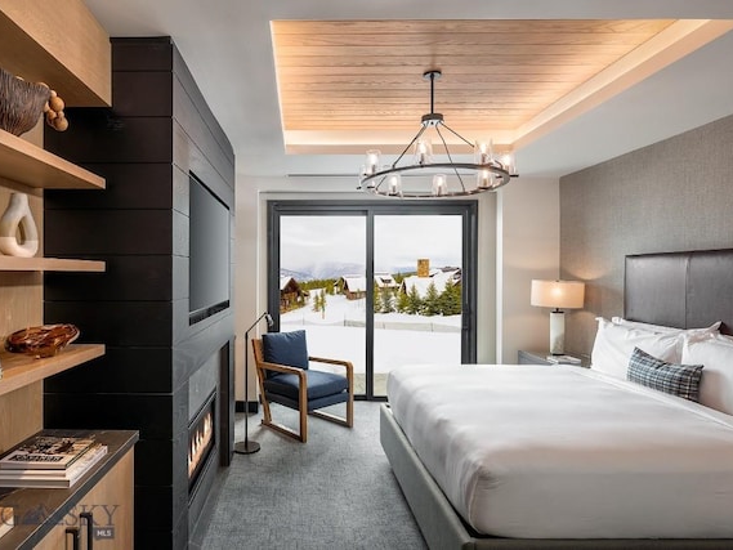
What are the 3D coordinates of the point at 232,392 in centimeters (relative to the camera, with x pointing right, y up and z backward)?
(-97, -85, -352)

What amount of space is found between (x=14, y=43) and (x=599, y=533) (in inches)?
102

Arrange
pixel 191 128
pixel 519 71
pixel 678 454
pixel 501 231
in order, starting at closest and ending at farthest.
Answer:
pixel 678 454 < pixel 191 128 < pixel 519 71 < pixel 501 231

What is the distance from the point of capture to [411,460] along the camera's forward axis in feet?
8.76

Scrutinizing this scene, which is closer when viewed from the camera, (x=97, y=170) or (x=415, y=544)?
(x=97, y=170)

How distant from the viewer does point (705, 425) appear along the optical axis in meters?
2.11

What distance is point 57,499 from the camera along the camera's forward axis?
53.7 inches

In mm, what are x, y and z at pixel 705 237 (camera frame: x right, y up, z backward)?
(2174, 239, -3066)

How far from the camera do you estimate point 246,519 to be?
2.74 meters

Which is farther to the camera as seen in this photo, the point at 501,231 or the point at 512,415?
the point at 501,231

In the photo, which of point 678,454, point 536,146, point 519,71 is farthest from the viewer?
point 536,146

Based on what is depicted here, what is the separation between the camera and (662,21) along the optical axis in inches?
88.7

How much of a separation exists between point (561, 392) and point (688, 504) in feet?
3.34

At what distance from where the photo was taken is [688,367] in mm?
2595

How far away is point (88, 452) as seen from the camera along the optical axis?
63.0 inches

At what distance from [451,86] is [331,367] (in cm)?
323

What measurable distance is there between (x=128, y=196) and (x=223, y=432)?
6.72 feet

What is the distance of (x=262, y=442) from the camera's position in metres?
3.95

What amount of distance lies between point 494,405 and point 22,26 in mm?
2445

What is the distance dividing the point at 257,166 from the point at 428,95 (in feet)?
6.18

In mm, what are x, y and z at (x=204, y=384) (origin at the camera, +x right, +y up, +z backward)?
(-929, -628, -2788)

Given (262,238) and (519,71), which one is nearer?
(519,71)

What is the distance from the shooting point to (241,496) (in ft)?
9.91
